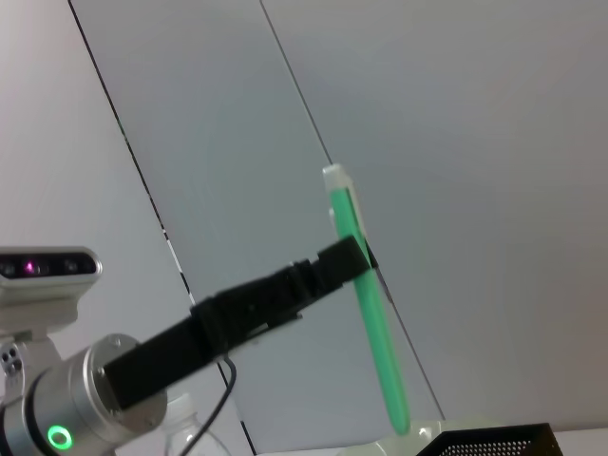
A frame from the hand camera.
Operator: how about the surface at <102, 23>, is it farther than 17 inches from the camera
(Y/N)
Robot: Y
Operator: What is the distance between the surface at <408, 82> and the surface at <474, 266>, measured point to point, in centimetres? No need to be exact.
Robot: Around 20 centimetres, point to point.
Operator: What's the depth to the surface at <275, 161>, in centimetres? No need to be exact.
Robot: I'd estimate 74 centimetres.
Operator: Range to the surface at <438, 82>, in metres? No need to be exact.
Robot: 0.55 metres, roughly.
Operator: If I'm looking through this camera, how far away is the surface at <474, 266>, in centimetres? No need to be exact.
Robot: Around 58 centimetres.
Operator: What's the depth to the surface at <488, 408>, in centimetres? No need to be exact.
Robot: 61 centimetres from the camera.
